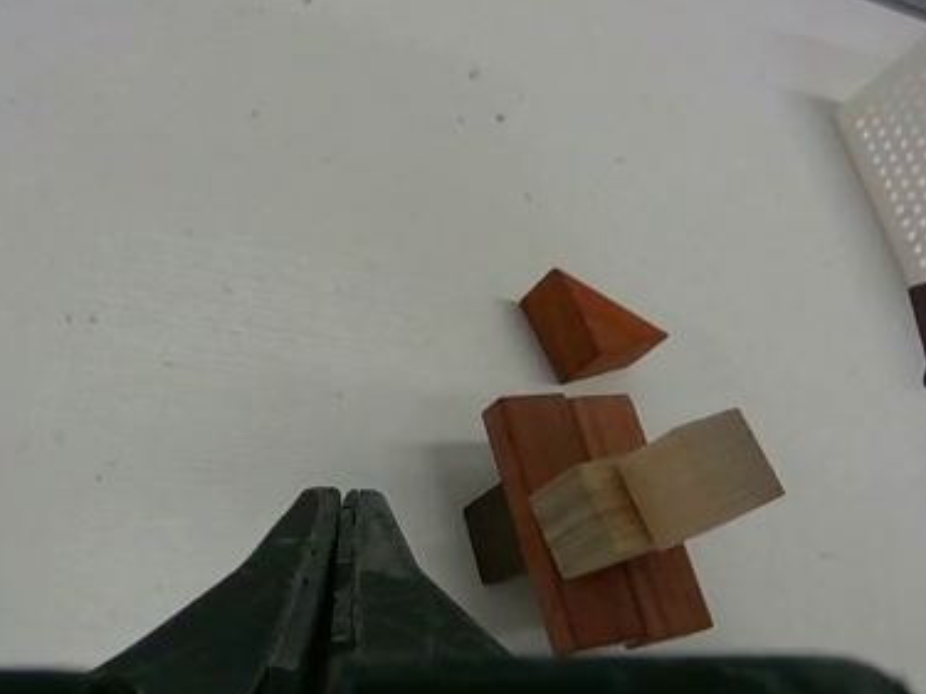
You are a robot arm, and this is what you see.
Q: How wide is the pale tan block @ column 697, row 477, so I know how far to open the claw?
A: around 3.8 cm
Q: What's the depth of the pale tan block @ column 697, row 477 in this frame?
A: around 26.7 cm
